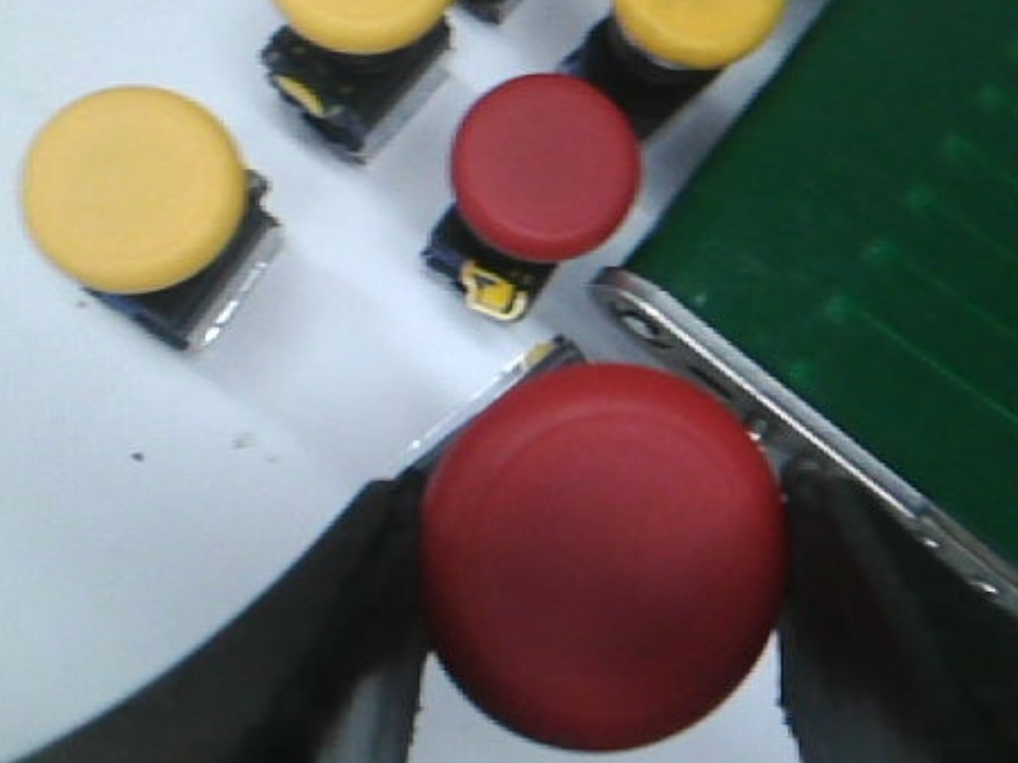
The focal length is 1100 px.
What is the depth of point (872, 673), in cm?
9.4
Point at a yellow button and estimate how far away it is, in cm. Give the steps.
Pixel: (134, 193)
Opposite edges: (134, 86), (134, 292)
Size in pixels = 292 - 86 = 206 px
Physical size ≈ 3.8 cm
Distance from the camera = focal length · physical size / size in pixels = 1100 · 3.8 / 206 = 20.3 cm
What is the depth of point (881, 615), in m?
0.092
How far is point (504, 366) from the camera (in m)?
0.285
